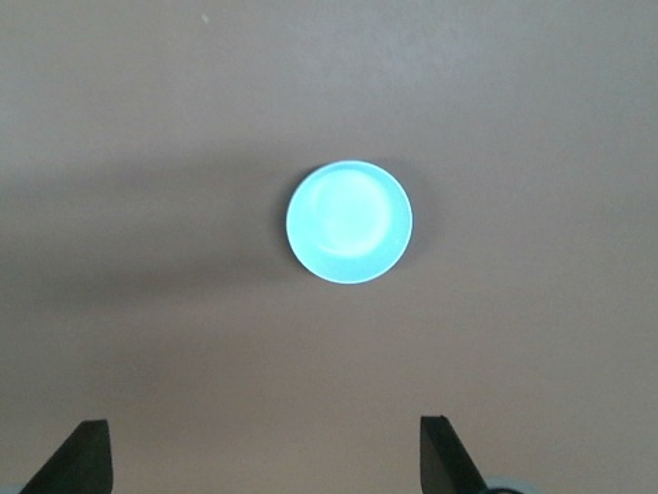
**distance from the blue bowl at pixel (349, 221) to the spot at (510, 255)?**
0.177 m

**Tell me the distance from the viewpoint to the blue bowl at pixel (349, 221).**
0.547 m

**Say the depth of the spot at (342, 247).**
0.554 m

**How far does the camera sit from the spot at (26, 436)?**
0.606 m

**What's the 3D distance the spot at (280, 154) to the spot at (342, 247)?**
0.117 m

